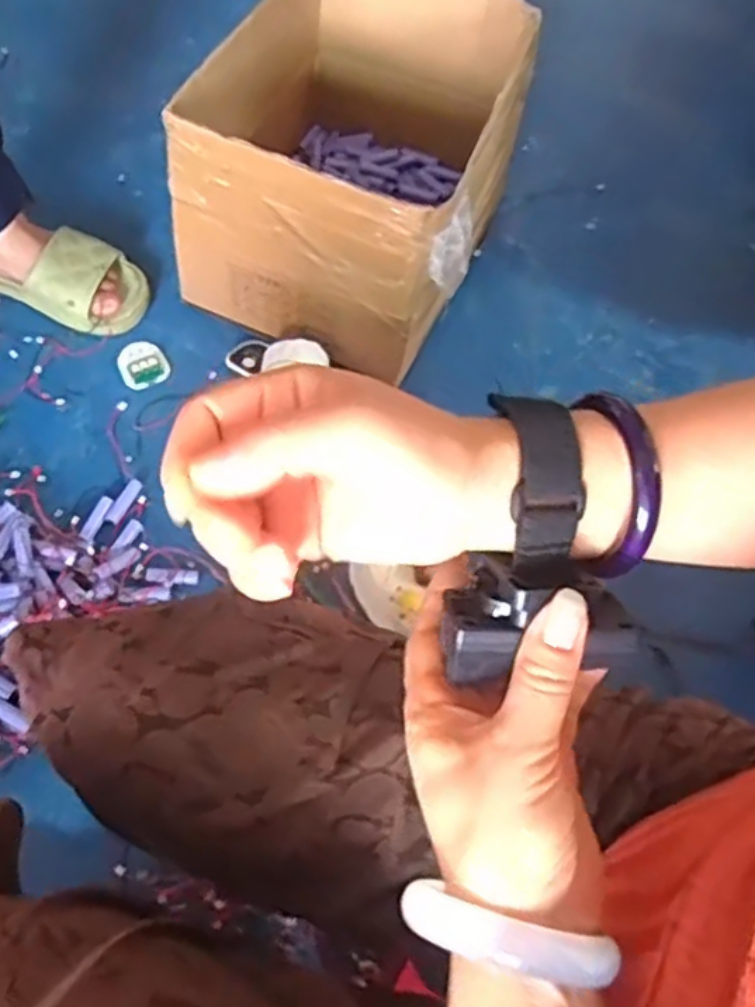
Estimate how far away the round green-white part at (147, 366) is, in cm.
93.7
